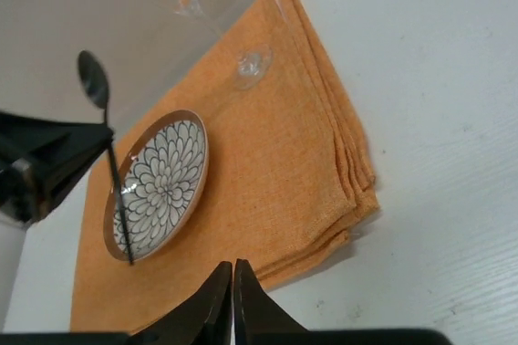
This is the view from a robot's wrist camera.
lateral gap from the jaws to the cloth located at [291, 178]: right 0.047 meters
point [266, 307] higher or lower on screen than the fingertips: lower
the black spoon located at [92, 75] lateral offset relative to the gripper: left 0.131 meters
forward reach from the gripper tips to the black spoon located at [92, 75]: 0.223 meters
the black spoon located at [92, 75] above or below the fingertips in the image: above
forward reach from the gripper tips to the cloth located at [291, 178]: 0.165 meters
